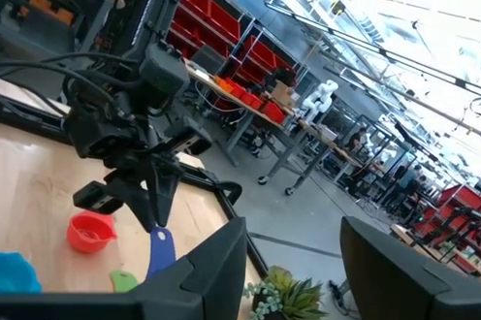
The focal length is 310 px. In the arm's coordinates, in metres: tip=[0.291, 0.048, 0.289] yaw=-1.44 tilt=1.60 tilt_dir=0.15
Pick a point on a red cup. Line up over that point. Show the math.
Red cup: at (91, 232)
Where the gripper would land: below the image
Offset right in the image ≈ -0.123 m
Offset up in the image ≈ 0.299 m
Image right, in the arm's axes = (cos(yaw), sin(yaw)) = (cos(-1.44), sin(-1.44)) = (0.130, -0.991)
Image up, in the arm's axes = (-sin(yaw), cos(yaw)) = (0.991, 0.130)
Move = offset right * image right + offset up * image up = -0.123 * (0.130, -0.991) + 0.299 * (0.991, 0.130) = (0.280, 0.161) m
Goal = tip + move = (0.291, 0.048) + (0.280, 0.161) = (0.571, 0.209) m
Length of the move = sqrt(0.280^2 + 0.161^2) = 0.323 m
Lined up to begin with (within 0.02 m)? 0.323 >= 0.02, so no
